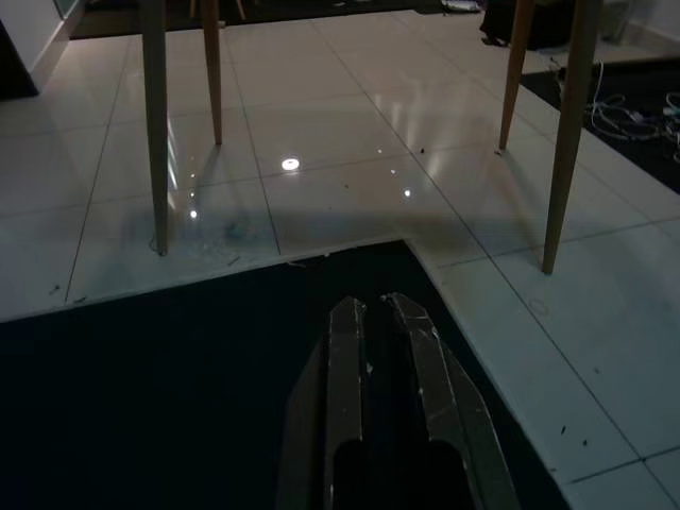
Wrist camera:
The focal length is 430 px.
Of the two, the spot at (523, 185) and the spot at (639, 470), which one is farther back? the spot at (523, 185)
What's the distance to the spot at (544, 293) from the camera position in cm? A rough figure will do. 108 cm
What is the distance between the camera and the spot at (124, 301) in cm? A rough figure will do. 105 cm
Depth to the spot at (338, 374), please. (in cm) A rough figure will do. 8 cm
